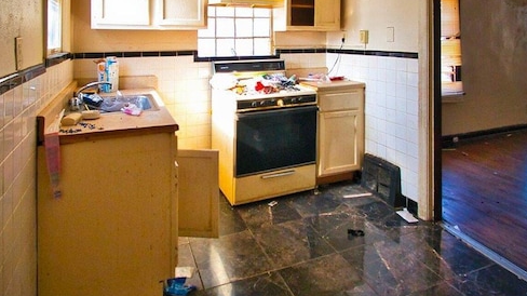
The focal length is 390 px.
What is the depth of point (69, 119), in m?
1.913
